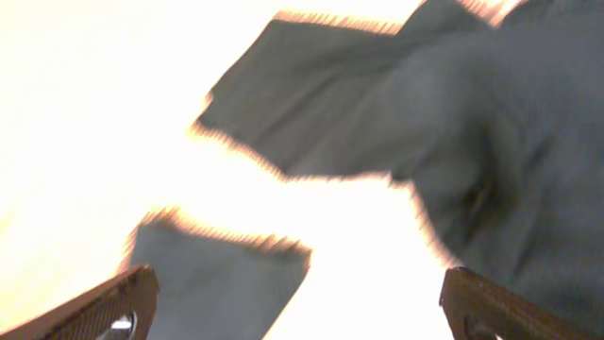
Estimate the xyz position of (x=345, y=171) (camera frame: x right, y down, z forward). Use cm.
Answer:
(3.8, 0.2, 25.0)

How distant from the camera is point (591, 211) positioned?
19.4 cm

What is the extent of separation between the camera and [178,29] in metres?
0.309

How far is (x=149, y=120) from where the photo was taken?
325mm

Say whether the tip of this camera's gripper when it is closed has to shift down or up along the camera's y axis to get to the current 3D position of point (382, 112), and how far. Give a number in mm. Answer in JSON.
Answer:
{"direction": "up", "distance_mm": 78}

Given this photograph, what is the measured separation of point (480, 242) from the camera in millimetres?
217

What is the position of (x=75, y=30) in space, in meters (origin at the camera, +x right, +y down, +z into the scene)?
(-0.268, -0.166, 0.364)

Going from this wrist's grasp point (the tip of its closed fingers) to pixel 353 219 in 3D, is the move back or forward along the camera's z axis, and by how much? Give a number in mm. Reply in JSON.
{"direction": "forward", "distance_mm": 154}

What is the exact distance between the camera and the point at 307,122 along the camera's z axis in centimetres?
26.1

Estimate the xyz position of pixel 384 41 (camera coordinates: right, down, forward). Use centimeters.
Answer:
(6.6, -9.9, 23.7)

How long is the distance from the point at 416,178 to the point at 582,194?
0.101 meters

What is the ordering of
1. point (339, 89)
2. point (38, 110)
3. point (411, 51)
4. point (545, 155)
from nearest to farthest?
point (545, 155), point (411, 51), point (339, 89), point (38, 110)

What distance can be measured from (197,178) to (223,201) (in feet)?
0.122

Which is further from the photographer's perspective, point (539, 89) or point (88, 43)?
point (88, 43)

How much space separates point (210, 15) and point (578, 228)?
0.339 m

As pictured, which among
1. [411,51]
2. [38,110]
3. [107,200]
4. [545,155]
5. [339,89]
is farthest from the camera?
[38,110]

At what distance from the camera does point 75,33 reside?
364 millimetres

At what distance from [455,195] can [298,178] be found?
0.122 metres

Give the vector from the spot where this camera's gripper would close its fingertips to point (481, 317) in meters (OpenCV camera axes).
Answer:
(0.046, 0.002, -0.019)

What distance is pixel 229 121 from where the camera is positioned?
0.289 metres

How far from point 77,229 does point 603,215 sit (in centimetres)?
49.6

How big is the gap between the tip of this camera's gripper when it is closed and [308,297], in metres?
0.186

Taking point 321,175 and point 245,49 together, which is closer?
point 321,175

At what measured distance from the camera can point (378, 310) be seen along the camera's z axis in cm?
24.3

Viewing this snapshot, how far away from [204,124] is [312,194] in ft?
0.423

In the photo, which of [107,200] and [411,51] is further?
[107,200]

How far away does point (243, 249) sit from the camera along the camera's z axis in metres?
0.286
